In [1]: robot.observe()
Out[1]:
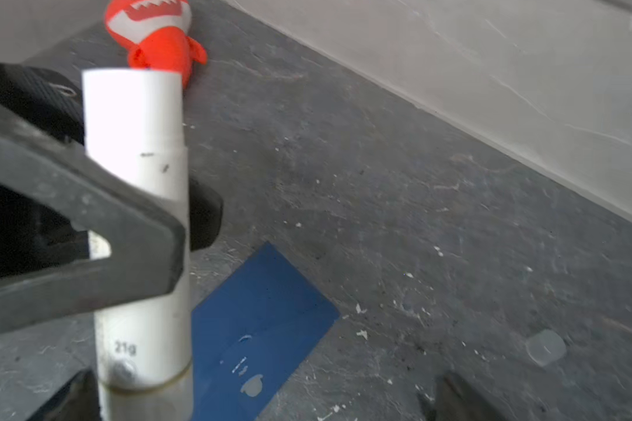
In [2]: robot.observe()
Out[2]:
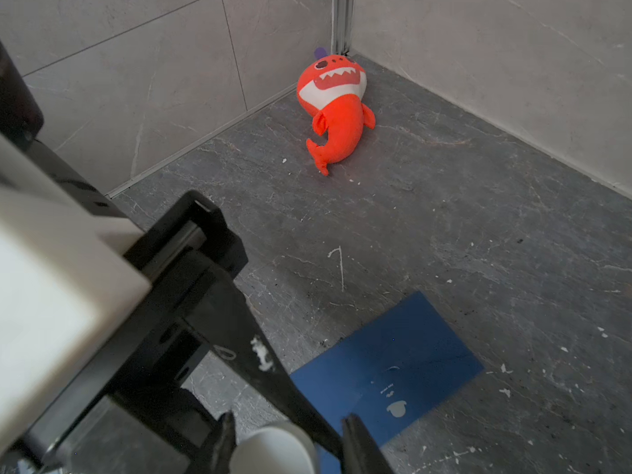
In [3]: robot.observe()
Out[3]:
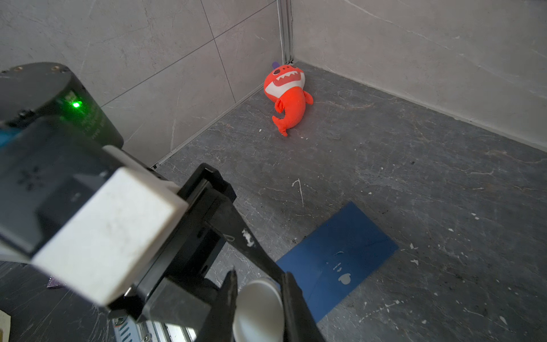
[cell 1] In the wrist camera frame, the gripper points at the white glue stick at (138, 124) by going up.
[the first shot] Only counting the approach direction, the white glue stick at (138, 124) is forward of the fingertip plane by 0.9 inches.
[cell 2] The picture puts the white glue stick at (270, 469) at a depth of 3.2 inches.
